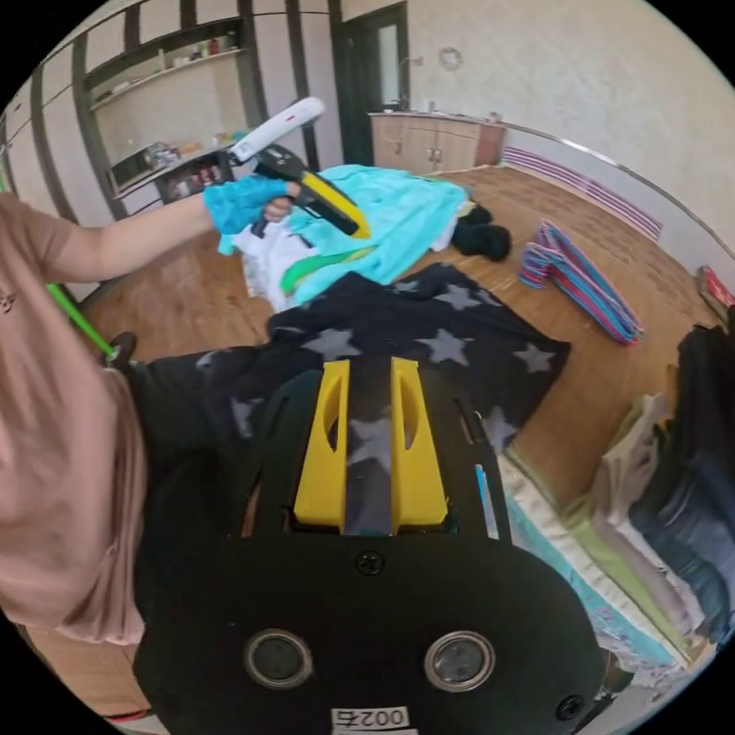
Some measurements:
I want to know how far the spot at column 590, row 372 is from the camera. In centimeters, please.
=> About 42.7cm from the camera.
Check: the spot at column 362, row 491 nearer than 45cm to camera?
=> yes
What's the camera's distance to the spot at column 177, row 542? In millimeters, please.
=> Approximately 203mm.
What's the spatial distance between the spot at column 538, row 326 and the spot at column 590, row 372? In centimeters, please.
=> ~16.0cm
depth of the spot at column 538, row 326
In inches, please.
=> It's about 19.8in away.
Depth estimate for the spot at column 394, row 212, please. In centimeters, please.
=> Looks like 65.0cm.
